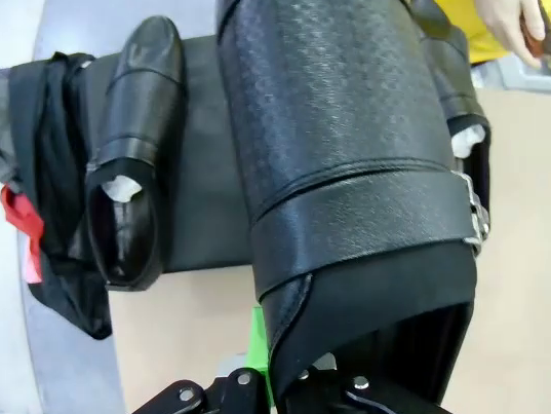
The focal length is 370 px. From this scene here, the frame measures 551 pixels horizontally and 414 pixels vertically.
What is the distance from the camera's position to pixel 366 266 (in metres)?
0.090

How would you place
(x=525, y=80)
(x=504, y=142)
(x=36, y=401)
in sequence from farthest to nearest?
(x=525, y=80) > (x=36, y=401) > (x=504, y=142)

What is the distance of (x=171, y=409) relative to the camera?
0.089 m

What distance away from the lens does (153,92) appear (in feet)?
1.062

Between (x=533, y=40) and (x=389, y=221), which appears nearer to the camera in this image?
(x=389, y=221)

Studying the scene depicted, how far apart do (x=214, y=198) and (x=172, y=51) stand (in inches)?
6.29

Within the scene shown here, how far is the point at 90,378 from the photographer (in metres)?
1.267

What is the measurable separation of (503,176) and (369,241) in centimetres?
50.3

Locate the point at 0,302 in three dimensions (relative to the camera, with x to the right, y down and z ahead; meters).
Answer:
(-1.238, 0.409, 1.313)

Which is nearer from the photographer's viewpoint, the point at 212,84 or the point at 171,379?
the point at 212,84

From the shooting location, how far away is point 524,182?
0.480m

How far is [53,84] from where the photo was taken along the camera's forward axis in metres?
0.638

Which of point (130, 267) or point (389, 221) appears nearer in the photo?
point (389, 221)

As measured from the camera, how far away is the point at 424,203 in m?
0.093

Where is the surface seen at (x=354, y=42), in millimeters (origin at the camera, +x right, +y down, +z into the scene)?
(24, -50, 105)

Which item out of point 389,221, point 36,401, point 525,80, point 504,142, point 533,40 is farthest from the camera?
point 525,80

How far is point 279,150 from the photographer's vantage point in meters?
0.106

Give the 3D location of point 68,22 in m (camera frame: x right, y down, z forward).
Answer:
(-1.008, -0.918, 1.473)

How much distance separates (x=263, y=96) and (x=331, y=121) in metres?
0.025

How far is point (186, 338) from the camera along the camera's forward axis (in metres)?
0.451

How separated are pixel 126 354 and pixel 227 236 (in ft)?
0.743

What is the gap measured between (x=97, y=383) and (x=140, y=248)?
4.166 ft

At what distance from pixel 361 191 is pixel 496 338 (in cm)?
50.7
